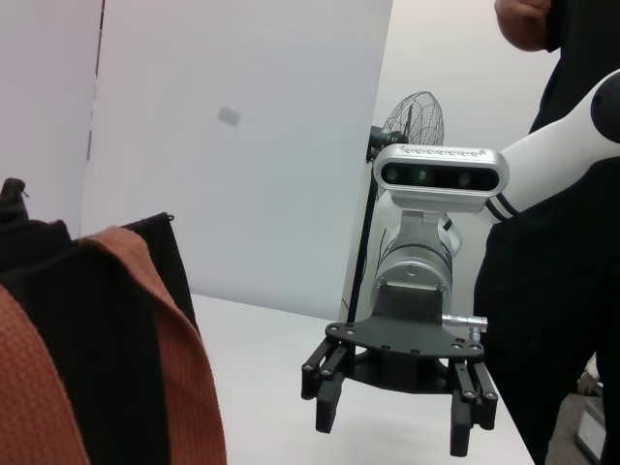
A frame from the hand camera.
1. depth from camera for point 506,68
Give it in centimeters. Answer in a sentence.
Relative to the camera, point 506,68 sits at a depth of 225.4 cm.
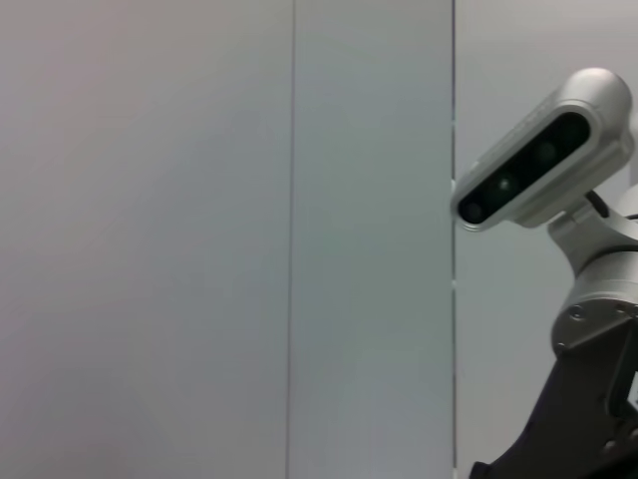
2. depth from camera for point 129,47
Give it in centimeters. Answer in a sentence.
Relative to the camera, point 129,47 sits at a depth of 42.8 cm.
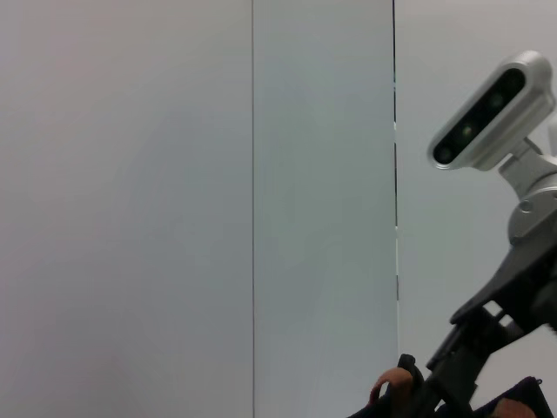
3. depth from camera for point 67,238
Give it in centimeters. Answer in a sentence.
Relative to the camera, point 67,238 sits at a depth of 41.7 cm.
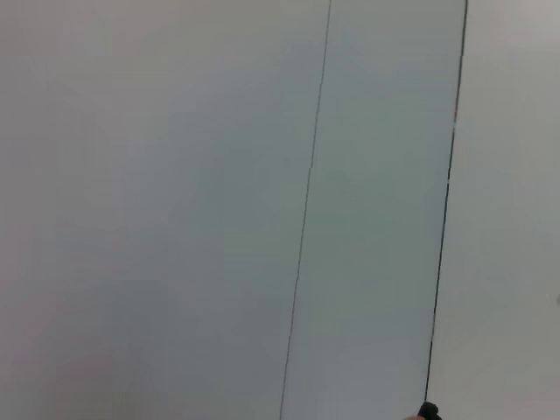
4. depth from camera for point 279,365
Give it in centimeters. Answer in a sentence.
Relative to the camera, point 279,365 sits at a depth of 55.5 cm.
